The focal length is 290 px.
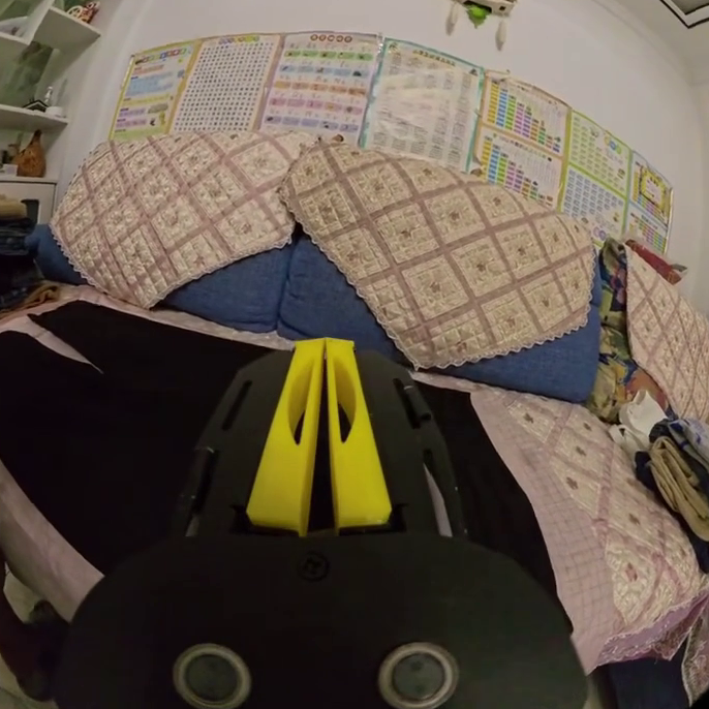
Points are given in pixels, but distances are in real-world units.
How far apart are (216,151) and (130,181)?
368mm

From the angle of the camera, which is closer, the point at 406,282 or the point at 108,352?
the point at 108,352

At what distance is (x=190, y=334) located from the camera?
0.703 metres

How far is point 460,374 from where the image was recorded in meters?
0.846

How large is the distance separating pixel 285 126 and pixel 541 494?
164.3cm

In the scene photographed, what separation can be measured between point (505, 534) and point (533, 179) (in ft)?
5.094

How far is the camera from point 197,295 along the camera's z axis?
804 millimetres

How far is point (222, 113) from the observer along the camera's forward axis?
106.6 centimetres

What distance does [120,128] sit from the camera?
3.424 ft

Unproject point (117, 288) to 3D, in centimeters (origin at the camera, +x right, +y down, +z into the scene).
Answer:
(-80.7, -21.8, 76.8)

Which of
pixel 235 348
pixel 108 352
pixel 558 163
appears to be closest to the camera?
pixel 108 352

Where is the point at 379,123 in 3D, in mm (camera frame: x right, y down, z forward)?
(134, -1074, 1096)

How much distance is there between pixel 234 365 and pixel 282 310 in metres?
0.315

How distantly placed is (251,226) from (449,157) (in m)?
0.993

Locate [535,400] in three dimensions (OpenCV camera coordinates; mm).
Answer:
(602, 155, 853)

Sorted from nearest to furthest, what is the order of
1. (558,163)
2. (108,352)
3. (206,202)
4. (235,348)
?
(108,352)
(235,348)
(206,202)
(558,163)

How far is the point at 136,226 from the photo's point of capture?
754 millimetres

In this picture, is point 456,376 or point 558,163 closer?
point 456,376

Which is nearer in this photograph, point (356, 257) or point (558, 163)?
point (356, 257)

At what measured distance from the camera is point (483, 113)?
40.91 inches

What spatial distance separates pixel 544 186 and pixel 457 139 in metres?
0.513

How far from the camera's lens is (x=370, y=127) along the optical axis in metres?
1.107

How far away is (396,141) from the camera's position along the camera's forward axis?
44.32 inches
